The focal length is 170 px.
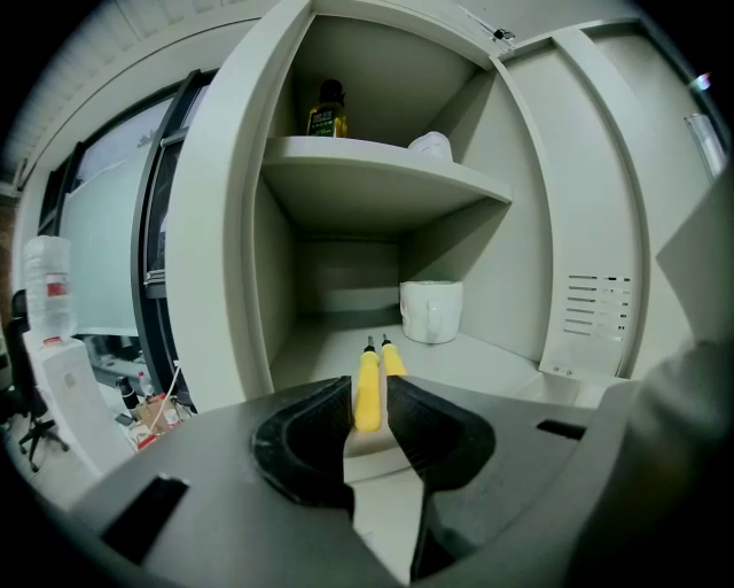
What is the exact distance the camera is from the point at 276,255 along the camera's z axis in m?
0.238

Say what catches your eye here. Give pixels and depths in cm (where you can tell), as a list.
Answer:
- yellow-labelled bottle (326,108)
- white mug (431,309): 23.2 cm
- white container (431,145): 18.0 cm

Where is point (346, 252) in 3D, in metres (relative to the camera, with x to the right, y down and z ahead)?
(-0.061, -0.115, 0.476)

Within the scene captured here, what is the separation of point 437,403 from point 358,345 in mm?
199

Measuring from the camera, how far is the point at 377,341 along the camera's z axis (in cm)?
26.5

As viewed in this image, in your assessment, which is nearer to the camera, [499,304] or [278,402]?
[278,402]

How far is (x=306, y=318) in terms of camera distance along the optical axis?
0.407 metres

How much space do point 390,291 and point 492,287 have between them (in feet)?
1.061

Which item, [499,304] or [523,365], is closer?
[523,365]

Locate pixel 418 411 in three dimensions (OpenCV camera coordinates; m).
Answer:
(0.023, 0.055, 0.070)

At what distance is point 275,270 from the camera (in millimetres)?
233

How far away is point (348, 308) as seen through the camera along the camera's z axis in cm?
49.2

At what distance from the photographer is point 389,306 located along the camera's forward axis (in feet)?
1.718

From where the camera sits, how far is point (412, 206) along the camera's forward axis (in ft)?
0.781

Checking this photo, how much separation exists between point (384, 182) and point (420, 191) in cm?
5.0

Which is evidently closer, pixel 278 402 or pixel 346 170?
pixel 278 402

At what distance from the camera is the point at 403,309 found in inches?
10.67
